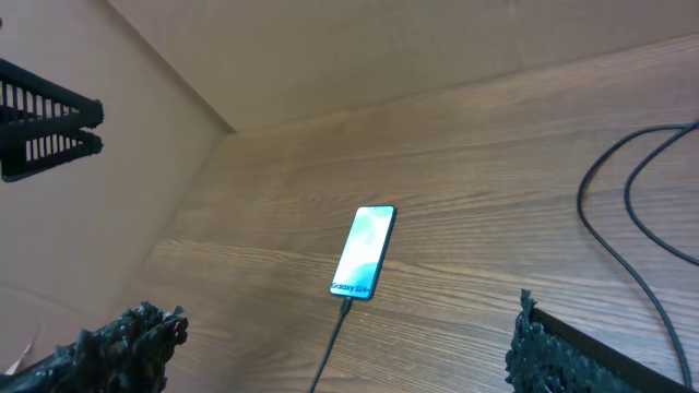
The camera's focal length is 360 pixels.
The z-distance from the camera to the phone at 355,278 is 534 mm.
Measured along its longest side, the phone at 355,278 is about 154 mm.
